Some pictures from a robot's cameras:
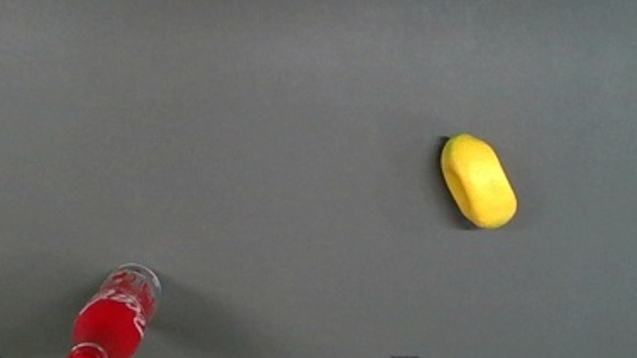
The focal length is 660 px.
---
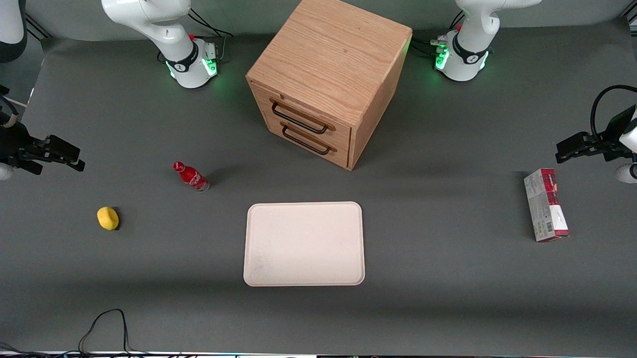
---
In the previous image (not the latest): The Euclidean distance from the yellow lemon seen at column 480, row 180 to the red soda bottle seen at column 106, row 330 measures 323 millimetres.
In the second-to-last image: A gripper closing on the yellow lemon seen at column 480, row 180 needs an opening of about 51 millimetres.
